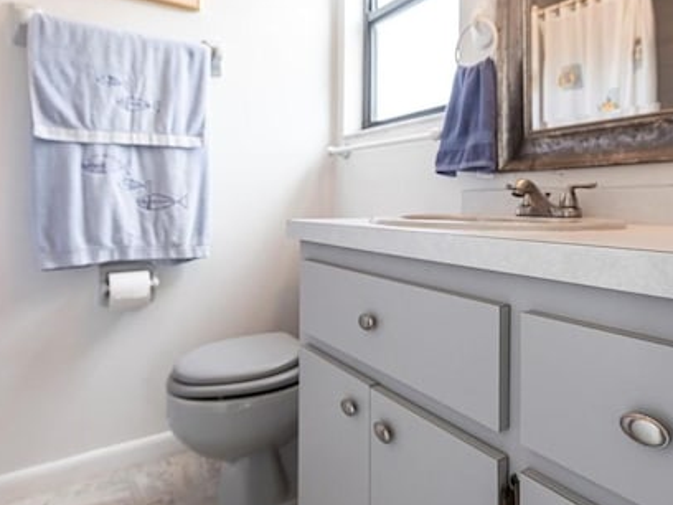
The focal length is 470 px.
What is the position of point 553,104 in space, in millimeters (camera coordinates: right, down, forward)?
(522, -355, 1045)

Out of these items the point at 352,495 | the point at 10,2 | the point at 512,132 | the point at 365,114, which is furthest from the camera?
the point at 365,114

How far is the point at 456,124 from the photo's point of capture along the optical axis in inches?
47.7

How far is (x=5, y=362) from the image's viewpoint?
4.95 feet

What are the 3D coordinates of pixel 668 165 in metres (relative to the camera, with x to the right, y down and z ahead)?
(0.64, -0.17, 0.83)

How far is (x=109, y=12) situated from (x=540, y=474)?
5.59 ft

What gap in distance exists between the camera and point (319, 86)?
1.88 meters

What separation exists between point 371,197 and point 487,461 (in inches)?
47.4

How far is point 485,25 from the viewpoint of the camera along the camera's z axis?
115cm

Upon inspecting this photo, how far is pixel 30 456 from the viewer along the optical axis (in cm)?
156

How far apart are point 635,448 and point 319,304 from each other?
62cm

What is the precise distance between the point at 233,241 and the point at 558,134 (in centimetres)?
119

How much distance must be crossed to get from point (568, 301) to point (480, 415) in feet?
0.64

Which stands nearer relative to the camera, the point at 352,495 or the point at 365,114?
the point at 352,495

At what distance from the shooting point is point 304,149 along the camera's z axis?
188 centimetres

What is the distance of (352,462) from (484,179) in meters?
0.77

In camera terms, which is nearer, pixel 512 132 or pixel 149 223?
pixel 512 132

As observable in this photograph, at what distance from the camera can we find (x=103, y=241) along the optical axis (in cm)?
148

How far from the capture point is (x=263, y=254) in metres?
1.83

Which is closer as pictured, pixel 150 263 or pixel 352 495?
pixel 352 495

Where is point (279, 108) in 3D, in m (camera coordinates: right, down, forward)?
(-0.22, -0.57, 1.81)

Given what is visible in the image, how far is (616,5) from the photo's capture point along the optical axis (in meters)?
0.92

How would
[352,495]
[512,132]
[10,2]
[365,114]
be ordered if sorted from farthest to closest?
[365,114], [10,2], [512,132], [352,495]
